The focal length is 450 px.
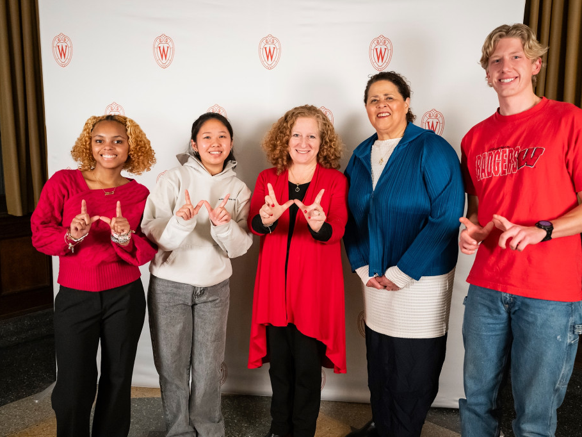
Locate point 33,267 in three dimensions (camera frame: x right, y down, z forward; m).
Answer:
(-1.80, 0.34, 3.20)

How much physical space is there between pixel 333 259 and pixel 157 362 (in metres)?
0.82

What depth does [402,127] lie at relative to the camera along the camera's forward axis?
1.74 meters

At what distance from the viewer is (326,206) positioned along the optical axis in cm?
180

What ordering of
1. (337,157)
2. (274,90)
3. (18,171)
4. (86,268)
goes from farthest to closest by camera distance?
(18,171) → (274,90) → (337,157) → (86,268)

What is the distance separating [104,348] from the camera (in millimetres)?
1694

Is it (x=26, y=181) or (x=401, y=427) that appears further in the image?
(x=26, y=181)

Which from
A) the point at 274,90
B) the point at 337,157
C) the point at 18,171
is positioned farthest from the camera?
the point at 18,171

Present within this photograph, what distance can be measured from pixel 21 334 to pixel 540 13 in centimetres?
374

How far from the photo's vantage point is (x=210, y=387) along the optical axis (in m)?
1.86

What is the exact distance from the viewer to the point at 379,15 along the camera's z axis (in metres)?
2.13

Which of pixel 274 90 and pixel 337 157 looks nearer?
pixel 337 157

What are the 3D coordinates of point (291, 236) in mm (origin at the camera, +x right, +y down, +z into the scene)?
(3, 74, 1817)

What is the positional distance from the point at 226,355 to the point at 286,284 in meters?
0.88

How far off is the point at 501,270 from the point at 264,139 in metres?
1.10

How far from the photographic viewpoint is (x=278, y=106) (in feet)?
7.42

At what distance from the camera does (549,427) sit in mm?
1363

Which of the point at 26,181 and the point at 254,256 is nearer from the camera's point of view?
the point at 254,256

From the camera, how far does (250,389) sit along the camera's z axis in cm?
243

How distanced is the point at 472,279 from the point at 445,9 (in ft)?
4.30

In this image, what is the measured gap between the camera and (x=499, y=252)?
142 centimetres

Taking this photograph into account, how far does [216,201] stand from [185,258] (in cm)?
26

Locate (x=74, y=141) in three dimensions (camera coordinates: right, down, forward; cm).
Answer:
(-112, -40, 238)
